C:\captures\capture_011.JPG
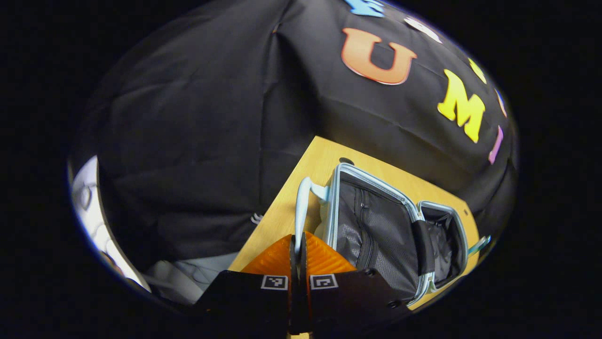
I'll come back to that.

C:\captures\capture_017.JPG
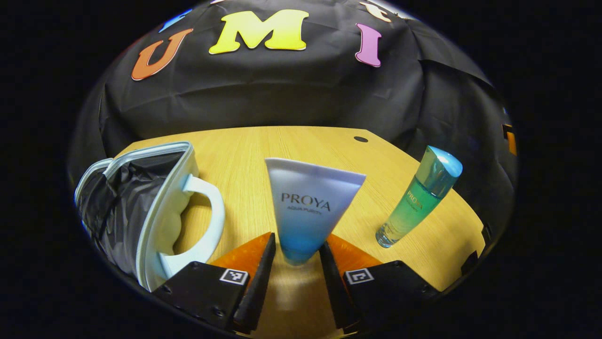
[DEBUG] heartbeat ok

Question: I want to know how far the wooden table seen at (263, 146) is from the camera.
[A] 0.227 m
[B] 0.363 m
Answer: B

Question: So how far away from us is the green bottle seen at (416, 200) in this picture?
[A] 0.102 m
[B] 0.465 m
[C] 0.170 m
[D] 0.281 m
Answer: A

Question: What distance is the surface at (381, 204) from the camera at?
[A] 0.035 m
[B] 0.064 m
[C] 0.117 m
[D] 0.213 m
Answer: D

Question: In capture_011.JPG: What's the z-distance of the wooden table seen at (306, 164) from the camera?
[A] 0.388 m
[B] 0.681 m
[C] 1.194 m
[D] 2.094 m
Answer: A

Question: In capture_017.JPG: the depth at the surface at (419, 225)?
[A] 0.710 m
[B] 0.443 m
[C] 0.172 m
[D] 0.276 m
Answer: C

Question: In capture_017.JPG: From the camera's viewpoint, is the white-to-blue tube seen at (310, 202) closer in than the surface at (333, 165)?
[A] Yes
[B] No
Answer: A

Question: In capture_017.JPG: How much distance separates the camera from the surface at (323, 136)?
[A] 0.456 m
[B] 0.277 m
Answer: A

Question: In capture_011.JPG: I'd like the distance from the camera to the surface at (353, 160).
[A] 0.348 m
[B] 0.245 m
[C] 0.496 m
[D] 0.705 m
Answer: C

